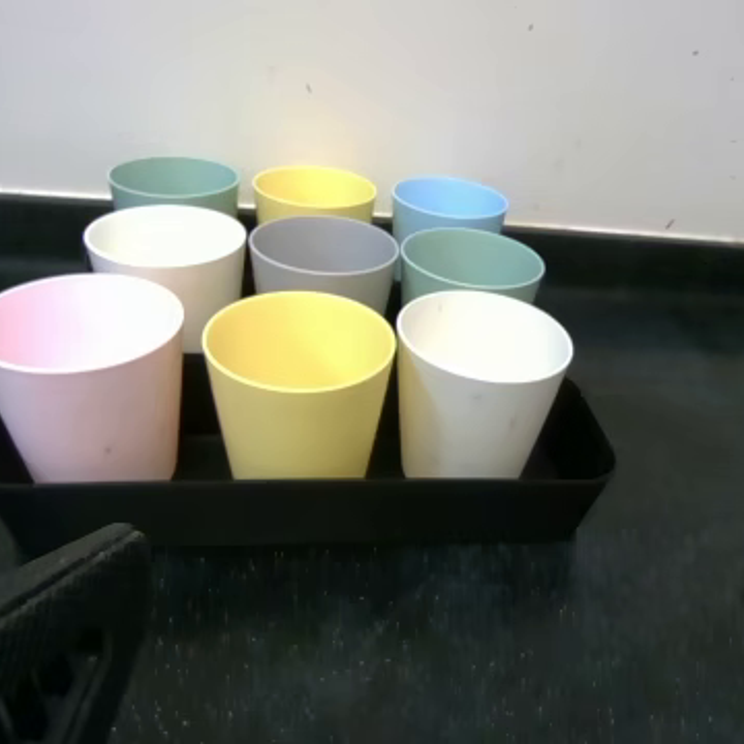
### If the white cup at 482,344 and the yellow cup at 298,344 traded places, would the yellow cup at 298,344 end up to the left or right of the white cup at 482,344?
right

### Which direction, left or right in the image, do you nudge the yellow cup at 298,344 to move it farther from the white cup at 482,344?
left

